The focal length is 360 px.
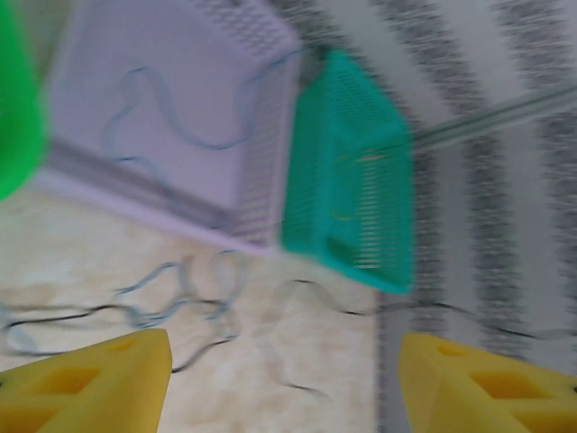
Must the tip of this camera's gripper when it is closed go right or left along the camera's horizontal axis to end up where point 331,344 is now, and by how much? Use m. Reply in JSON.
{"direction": "right", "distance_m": 0.081}

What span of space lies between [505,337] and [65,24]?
2.563 ft

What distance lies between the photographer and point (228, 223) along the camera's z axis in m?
0.47

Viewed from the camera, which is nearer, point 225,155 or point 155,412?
point 155,412

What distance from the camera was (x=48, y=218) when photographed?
1.058ft

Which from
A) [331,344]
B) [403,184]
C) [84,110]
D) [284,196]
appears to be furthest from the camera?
[403,184]

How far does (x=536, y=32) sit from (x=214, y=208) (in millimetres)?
568

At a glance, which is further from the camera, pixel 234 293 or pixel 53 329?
pixel 234 293

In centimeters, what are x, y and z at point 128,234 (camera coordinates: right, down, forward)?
(-16.3, 1.6, 37.4)

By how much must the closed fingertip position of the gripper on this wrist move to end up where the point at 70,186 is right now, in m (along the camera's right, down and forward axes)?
(-0.161, -0.059, 0.173)

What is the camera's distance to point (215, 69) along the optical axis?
1.635 feet

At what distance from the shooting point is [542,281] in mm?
603

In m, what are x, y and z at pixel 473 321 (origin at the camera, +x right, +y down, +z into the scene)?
(0.358, 0.191, 0.659)

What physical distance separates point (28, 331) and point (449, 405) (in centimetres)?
34.4

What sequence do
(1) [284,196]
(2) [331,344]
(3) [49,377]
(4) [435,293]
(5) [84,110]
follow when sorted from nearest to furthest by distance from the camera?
1. (3) [49,377]
2. (5) [84,110]
3. (1) [284,196]
4. (2) [331,344]
5. (4) [435,293]

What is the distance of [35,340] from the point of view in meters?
0.30

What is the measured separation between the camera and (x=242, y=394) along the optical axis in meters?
0.45

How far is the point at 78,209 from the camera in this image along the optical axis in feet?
1.12

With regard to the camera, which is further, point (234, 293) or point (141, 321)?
point (234, 293)

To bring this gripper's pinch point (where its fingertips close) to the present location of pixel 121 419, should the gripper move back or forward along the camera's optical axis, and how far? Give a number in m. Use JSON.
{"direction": "back", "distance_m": 0.026}

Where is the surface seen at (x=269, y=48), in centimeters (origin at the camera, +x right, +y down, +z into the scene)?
(-2.0, -25.7, 53.0)

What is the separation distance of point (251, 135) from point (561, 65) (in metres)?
0.55

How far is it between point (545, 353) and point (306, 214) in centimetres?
46.5

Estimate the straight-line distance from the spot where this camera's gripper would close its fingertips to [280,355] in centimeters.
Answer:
44.1

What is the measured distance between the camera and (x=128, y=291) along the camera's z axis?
14.36 inches

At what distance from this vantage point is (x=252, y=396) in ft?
1.50

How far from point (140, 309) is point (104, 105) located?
22.0 cm
